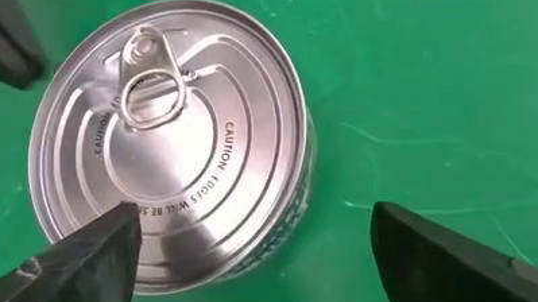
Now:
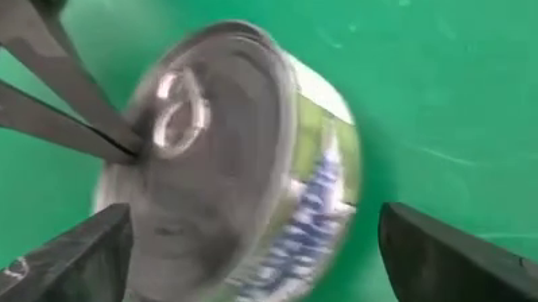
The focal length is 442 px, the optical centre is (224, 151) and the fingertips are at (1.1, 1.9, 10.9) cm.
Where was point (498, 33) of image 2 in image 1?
[424, 21]
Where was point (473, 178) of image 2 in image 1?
[387, 156]
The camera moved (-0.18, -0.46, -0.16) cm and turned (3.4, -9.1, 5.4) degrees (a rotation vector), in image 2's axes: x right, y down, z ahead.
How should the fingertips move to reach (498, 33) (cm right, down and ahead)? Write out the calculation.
Match in image 1: (424, 21)
Lens distortion: small
Corrected for the turn = (424, 21) rotated by (-3.4, 9.1, -5.4) degrees = (498, 16)
Parallax in y = 16 - 33 = -17 px
Pixels from centre = 16 - 151 = -135 px
Depth = (focal length * move down - pixels from centre * move ahead) / parallax = (442 * (-0.46) - (-135) * (-0.16)) / (-17) = (-203.32 - 21.6) / (-17) = -224.92 / (-17) = 13.2 cm
Right of the camera = (x - centre x) * depth / focal length = (498 - 224) * 13.2 / 442 = 8.2 cm
Down from the camera = (y - centre y) * depth / focal length = (33 - 151) * 13.2 / 442 = -3.5 cm
Offset = (right, down, depth) - fingertips = (8.2, -3.5, 13.2) - (1.1, 1.9, 10.9) = (7.1, -5.4, 2.3) cm
Between the fingers? no
